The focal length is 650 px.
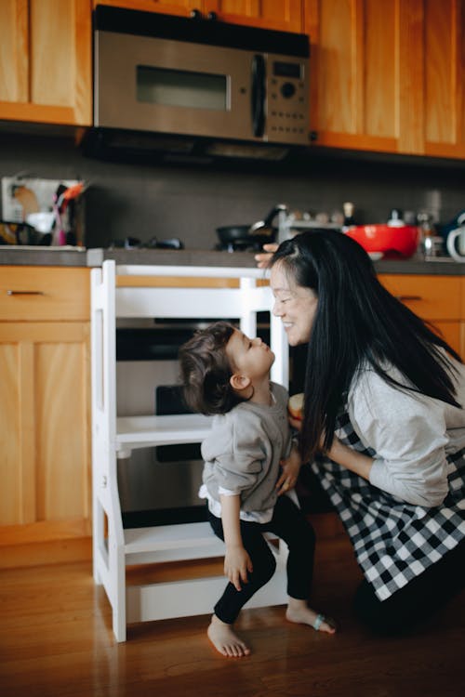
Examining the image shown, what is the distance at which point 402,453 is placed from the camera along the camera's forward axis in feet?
4.09

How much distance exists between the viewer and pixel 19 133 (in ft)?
7.71

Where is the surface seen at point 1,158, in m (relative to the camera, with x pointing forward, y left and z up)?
(2.35, 0.84, 0.69)

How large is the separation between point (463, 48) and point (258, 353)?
195 centimetres

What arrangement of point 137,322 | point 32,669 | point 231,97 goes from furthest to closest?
point 231,97 > point 137,322 > point 32,669

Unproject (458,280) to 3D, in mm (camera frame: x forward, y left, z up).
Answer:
(2309, -801, 243)

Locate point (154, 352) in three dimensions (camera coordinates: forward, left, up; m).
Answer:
(1.81, 0.22, -0.01)

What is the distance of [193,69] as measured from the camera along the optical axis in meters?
2.25

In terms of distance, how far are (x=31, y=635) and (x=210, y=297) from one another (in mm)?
879

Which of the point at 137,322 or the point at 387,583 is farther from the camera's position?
the point at 137,322

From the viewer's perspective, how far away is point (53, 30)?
6.88 feet

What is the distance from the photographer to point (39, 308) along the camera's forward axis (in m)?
1.85

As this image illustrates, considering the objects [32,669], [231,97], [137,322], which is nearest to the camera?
[32,669]

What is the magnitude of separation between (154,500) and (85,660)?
55 centimetres

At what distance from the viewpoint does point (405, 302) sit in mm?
2252

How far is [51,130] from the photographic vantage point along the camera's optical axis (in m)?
2.24

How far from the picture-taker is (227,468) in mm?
1341

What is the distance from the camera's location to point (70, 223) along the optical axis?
2.26 metres

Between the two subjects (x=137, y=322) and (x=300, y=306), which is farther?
(x=137, y=322)

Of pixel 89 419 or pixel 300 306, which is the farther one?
pixel 89 419

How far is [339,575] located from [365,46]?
1.93 metres

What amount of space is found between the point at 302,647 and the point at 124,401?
30.8 inches

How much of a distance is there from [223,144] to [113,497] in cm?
147
